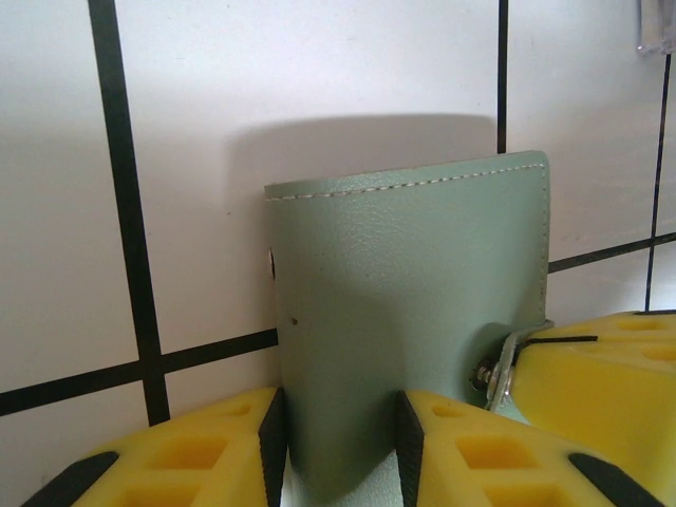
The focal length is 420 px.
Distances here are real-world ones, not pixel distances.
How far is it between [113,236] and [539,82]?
0.125 meters

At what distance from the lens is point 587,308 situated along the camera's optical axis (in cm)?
15.8

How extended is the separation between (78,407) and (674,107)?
0.229 meters

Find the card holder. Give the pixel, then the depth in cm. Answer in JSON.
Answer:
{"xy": [412, 285], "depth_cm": 8.8}

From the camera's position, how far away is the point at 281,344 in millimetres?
86

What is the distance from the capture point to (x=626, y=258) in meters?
0.169

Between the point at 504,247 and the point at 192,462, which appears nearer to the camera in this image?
the point at 192,462

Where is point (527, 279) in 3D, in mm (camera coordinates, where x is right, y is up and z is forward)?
(49, -6, 107)

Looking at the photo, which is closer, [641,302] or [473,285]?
[473,285]

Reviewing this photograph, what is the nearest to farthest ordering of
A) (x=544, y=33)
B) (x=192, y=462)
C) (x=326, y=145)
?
(x=192, y=462), (x=326, y=145), (x=544, y=33)

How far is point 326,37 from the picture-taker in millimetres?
89

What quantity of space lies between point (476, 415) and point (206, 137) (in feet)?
0.237

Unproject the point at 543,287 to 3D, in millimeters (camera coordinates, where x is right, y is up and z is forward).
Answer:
(55, -8, 111)

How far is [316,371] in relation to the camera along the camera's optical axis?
0.082 m

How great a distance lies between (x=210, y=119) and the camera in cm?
7.9

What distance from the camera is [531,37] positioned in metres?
0.122

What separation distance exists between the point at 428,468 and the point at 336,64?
81mm

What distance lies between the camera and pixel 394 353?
0.088 metres
